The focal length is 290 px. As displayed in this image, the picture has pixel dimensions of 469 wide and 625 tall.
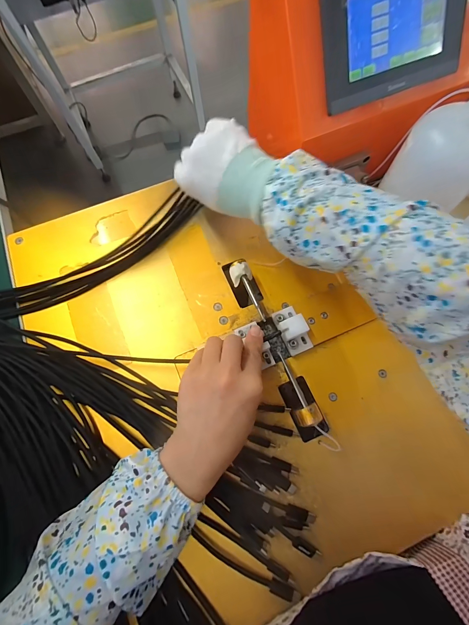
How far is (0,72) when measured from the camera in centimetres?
110.0

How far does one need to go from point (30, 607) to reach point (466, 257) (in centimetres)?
36.8

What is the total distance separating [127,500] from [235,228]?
0.988ft

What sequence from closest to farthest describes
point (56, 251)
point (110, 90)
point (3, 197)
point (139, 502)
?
1. point (139, 502)
2. point (56, 251)
3. point (3, 197)
4. point (110, 90)

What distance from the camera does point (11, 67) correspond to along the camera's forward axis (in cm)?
110.9

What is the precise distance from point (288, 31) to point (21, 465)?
439 millimetres

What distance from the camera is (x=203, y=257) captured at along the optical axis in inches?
14.14

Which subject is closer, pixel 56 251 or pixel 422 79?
pixel 422 79

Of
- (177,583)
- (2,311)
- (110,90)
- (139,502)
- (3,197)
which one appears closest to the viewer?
(139,502)

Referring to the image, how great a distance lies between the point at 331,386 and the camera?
0.306m

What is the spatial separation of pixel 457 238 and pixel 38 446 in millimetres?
387

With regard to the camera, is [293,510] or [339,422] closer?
[293,510]

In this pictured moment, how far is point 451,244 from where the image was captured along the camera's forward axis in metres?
0.193

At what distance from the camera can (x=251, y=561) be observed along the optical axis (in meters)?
0.256

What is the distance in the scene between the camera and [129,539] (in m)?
0.203

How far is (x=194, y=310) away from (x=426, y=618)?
342 mm

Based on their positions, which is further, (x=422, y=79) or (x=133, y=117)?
(x=133, y=117)

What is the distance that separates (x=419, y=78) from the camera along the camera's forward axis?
0.269 meters

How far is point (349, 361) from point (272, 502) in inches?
6.24

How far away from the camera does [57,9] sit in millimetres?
958

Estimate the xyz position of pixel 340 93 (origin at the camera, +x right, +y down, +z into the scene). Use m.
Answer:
(0.094, -0.194, 0.257)

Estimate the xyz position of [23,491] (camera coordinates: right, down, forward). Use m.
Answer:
(-0.194, 0.165, 0.267)

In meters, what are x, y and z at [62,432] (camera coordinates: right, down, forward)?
(-0.165, 0.115, 0.279)
